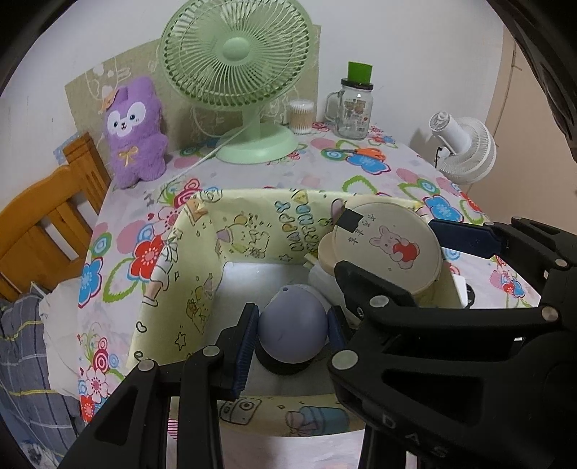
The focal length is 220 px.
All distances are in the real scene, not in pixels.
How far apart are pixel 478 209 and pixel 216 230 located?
46.5 centimetres

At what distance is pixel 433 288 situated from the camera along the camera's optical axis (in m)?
0.129

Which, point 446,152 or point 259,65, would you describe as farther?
point 446,152

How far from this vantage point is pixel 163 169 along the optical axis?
0.366m

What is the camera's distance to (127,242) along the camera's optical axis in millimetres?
261

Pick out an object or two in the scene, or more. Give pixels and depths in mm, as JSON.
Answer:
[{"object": "yellow cartoon-print storage box", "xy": [188, 274], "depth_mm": 150}, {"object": "case", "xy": [388, 249], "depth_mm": 125}]

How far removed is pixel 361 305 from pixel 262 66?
303 mm

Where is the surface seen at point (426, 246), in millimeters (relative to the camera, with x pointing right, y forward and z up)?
(86, 121, 3)

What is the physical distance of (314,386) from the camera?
159 mm

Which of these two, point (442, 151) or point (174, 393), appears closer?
point (174, 393)

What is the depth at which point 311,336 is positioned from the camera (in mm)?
106

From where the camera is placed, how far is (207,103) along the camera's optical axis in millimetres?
255

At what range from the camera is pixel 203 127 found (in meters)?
0.427

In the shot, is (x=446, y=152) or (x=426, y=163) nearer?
(x=426, y=163)

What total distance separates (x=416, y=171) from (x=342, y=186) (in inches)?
7.56

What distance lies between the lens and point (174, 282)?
0.432 feet

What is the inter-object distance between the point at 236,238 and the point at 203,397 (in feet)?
0.512

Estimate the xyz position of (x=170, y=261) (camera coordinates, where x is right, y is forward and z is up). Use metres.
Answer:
(-0.079, 0.130, -0.006)
